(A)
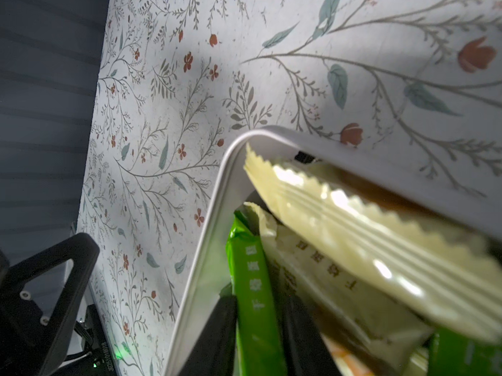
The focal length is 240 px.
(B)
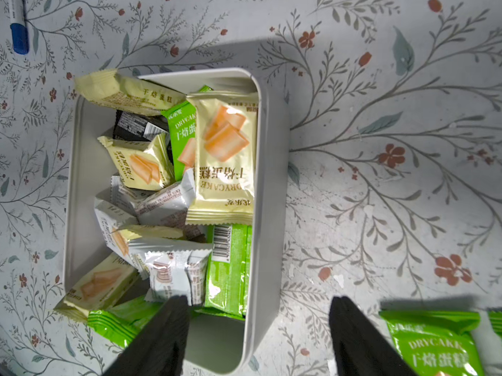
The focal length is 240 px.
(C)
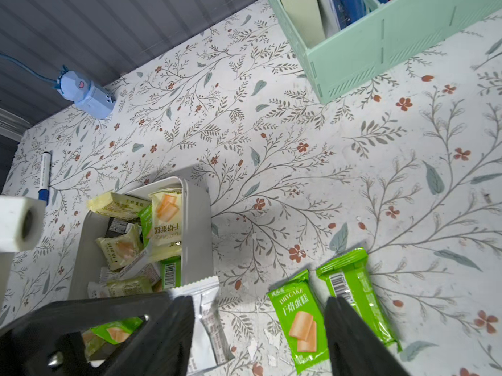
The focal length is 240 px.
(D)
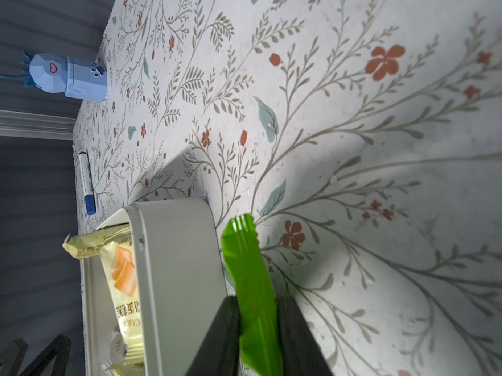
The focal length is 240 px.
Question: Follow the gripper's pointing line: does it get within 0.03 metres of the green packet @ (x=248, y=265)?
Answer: Yep.

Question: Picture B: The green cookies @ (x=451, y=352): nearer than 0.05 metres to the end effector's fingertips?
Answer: Nope.

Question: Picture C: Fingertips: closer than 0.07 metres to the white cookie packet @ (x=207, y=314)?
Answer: Nope.

